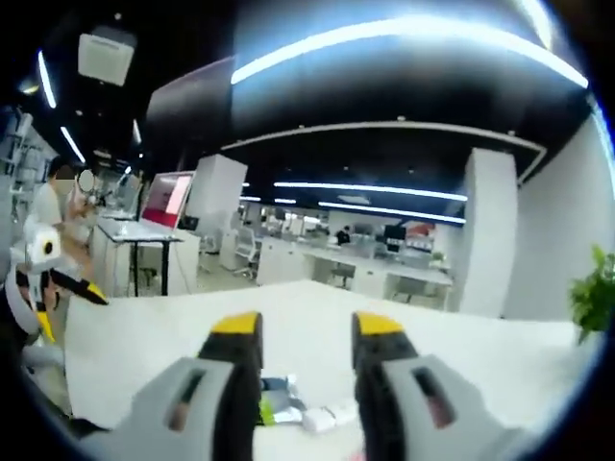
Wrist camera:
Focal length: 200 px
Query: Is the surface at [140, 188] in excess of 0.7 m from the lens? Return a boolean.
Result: true
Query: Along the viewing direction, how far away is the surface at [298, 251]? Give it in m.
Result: approx. 2.87 m
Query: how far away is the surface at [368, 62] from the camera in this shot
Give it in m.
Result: approx. 1.55 m
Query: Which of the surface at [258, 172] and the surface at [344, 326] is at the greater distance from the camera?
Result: the surface at [258, 172]
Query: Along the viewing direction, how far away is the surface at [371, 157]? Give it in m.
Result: approx. 3.58 m
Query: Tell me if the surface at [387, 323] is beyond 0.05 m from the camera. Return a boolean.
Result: true
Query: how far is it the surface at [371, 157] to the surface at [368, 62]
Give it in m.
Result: approx. 2.15 m
